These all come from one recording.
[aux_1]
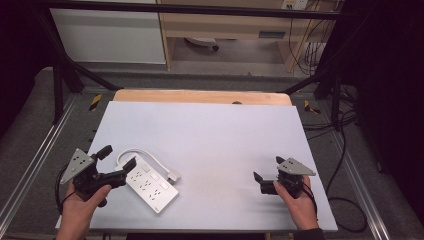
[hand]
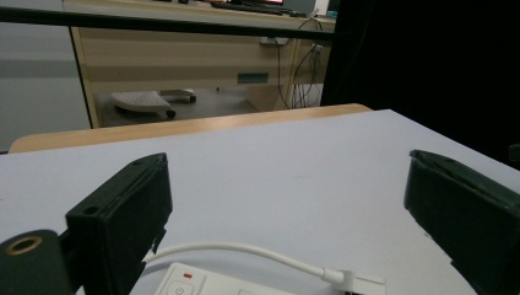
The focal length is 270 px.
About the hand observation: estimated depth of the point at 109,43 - 120 cm.
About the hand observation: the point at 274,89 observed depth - 186 cm.
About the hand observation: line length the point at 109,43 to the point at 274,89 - 103 cm.
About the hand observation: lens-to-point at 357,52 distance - 142 cm.
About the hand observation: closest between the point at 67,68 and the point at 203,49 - The point at 67,68.
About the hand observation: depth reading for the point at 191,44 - 137 cm.
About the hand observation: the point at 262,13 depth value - 156 cm.
